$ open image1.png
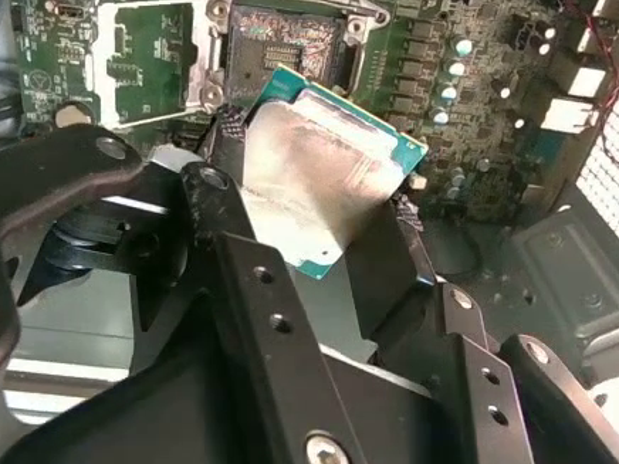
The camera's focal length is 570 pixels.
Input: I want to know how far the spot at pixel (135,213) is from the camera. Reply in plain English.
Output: Roughly 4.0 in from the viewpoint.
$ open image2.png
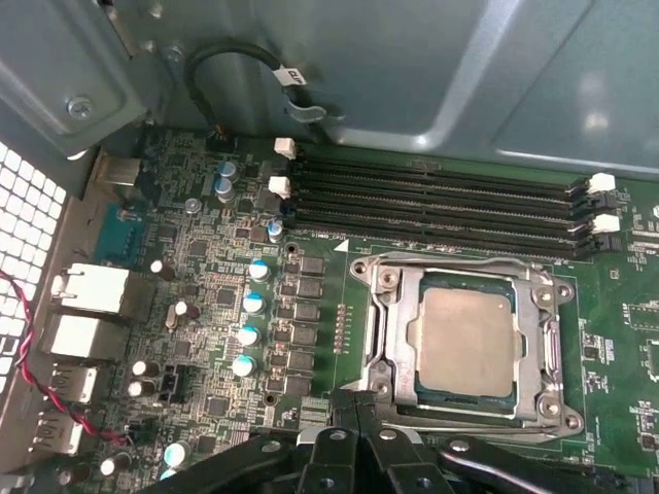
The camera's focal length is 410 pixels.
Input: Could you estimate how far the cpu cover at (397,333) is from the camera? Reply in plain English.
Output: The cpu cover at (397,333) sits about 6.8 in away.
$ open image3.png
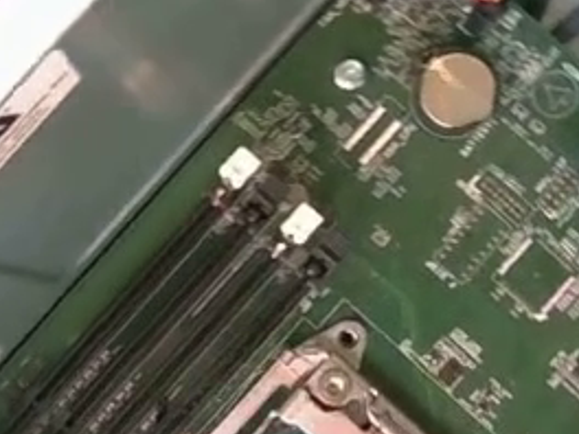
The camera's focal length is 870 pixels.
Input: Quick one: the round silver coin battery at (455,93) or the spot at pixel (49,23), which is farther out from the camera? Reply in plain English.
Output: Farther: the round silver coin battery at (455,93)
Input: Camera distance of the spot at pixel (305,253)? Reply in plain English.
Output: Roughly 8.8 in.
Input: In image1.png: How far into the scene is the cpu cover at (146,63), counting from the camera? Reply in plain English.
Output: 11.7 in.
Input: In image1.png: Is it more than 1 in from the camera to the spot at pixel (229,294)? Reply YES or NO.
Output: YES.
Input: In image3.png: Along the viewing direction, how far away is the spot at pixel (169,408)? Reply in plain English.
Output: 8.8 in from the camera.
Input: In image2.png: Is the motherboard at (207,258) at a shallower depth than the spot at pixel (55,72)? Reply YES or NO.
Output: NO.
